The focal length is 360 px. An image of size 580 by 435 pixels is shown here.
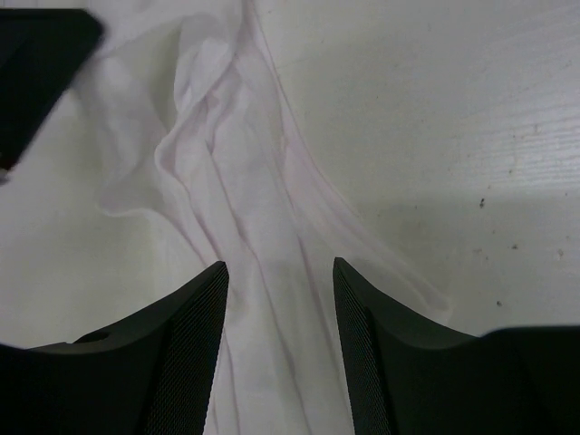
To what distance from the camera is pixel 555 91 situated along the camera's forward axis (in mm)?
127

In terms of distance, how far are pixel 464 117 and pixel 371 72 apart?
48 millimetres

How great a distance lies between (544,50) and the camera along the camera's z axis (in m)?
0.13

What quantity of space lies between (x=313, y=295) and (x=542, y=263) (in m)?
0.10

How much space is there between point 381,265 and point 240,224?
0.09 metres

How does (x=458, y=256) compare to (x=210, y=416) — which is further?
(x=210, y=416)

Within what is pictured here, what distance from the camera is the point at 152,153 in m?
0.26

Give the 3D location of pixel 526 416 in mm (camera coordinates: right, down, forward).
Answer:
(21, 17, 31)

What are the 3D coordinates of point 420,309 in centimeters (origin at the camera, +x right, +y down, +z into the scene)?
(5.7, 3.9, 15.7)

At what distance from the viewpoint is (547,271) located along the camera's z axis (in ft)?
0.43

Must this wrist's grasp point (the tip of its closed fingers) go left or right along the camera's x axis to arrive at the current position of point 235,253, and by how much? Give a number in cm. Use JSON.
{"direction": "left", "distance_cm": 2.9}

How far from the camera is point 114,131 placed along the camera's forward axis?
28.3 centimetres

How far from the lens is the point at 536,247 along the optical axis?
0.434 feet

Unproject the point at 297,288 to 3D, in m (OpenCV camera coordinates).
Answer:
(0.003, 0.037, 0.192)

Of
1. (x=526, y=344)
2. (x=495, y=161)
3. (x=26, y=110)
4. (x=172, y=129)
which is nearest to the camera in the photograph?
(x=526, y=344)

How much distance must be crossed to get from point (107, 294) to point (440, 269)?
0.27 metres

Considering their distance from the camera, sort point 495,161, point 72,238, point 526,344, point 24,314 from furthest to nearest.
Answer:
point 24,314
point 72,238
point 495,161
point 526,344

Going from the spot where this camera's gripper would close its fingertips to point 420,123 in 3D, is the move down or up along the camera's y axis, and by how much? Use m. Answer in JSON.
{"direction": "up", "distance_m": 0.061}

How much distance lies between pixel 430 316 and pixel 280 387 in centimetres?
9.7

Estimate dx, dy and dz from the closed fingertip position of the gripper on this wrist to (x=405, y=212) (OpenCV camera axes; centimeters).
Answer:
(5.6, -2.3, 1.0)

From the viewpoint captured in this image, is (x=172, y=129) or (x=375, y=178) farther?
(x=172, y=129)

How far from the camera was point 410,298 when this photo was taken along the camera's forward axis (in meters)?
0.16

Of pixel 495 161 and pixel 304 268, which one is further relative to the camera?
pixel 304 268

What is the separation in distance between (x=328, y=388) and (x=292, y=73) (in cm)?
16.6

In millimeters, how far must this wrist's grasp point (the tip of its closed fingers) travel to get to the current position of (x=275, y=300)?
58

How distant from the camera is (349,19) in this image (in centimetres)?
17.0

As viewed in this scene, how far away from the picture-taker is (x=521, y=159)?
134mm
